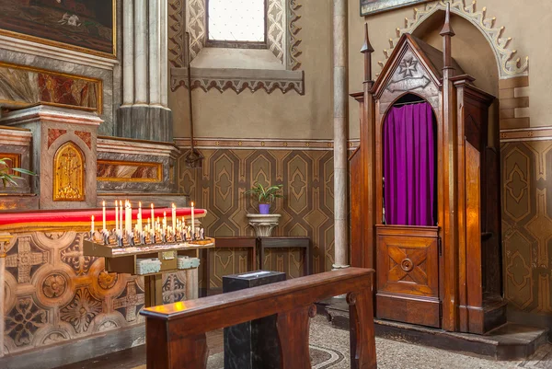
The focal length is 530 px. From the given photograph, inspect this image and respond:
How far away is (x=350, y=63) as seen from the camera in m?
7.30

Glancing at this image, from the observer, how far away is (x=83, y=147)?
16.7ft

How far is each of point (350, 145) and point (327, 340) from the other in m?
2.90

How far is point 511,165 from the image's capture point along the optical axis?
19.4 ft

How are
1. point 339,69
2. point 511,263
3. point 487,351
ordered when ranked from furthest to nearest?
point 339,69
point 511,263
point 487,351

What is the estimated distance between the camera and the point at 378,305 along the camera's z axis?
216 inches

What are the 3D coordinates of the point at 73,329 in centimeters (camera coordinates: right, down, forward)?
(-169, 121, 439)

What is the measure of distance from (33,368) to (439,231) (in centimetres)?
375

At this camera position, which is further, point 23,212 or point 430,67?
point 430,67

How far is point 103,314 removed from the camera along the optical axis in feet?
15.2

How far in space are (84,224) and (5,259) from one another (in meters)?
0.68

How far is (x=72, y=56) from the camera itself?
20.3ft

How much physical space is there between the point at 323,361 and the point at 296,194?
340cm

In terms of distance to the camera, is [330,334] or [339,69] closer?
[330,334]

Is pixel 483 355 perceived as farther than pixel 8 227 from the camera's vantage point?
Yes

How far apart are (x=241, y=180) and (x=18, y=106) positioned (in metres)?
3.13

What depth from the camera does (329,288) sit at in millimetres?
3521

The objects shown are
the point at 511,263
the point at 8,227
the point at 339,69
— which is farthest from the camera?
the point at 339,69

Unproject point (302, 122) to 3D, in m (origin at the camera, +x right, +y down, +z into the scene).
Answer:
(0.38, -0.90, 7.73)

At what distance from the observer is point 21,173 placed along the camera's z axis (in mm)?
4797

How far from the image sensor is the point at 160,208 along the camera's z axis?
5.60 meters

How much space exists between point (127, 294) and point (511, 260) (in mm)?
4156

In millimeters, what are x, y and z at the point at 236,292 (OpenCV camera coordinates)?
(-228, 628, 3084)
